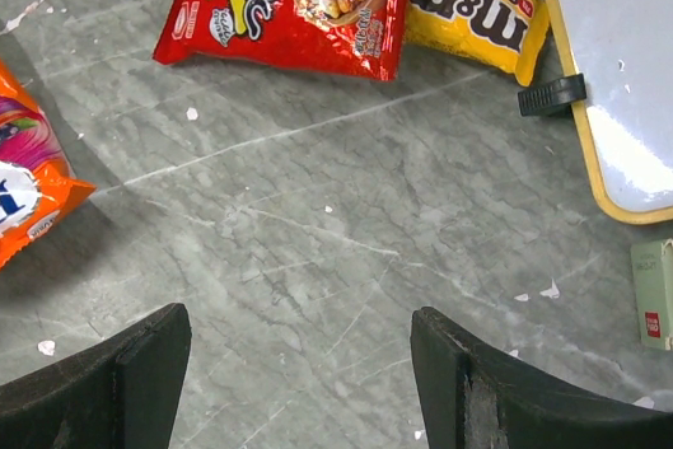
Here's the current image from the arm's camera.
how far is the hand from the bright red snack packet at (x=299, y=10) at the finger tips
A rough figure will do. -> 16 centimetres
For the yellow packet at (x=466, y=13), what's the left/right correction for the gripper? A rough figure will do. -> 8 centimetres right
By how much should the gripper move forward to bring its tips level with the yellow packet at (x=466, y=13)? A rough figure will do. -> 17 centimetres
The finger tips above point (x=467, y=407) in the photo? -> yes
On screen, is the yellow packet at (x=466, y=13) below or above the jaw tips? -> above
